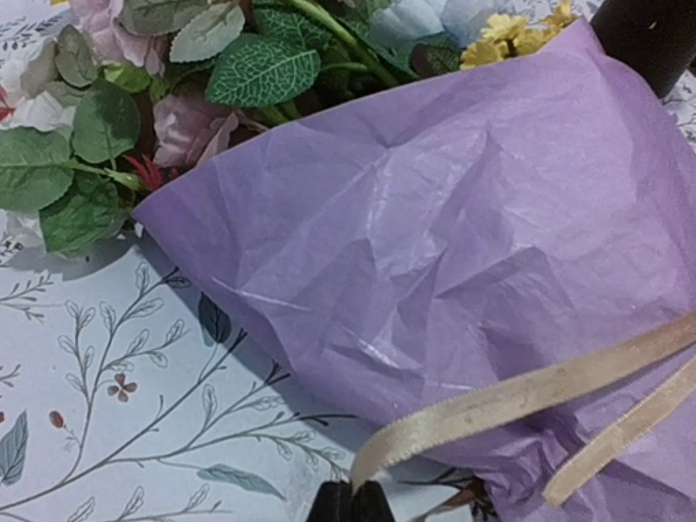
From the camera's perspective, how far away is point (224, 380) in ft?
0.596

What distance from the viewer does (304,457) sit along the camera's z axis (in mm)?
173

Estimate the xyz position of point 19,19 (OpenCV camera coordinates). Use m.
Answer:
(-0.252, -0.186, 0.264)

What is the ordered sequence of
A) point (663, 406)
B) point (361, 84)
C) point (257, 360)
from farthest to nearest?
point (257, 360) → point (361, 84) → point (663, 406)

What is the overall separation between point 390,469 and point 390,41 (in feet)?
0.597

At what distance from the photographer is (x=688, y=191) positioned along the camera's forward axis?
162mm

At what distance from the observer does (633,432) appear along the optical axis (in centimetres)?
12.8

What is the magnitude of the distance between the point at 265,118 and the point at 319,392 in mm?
96

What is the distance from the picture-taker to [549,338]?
13.0cm

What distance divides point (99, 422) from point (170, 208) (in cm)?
9.3

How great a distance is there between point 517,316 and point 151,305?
0.148m

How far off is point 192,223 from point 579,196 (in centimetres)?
12.9

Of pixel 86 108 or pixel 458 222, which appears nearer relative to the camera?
pixel 458 222

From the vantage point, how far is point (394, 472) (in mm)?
175

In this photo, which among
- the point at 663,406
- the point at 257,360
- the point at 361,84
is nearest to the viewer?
the point at 663,406

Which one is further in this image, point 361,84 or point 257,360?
point 257,360

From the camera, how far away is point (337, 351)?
0.140m

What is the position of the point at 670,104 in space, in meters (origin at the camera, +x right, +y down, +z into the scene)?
(0.302, -0.147, 0.348)

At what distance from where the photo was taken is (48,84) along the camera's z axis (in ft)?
0.575

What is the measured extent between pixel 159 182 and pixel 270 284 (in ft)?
0.228

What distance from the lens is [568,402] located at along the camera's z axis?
5.16 inches

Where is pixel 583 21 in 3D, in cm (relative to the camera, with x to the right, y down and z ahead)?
(10.5, -10.7, 17.1)
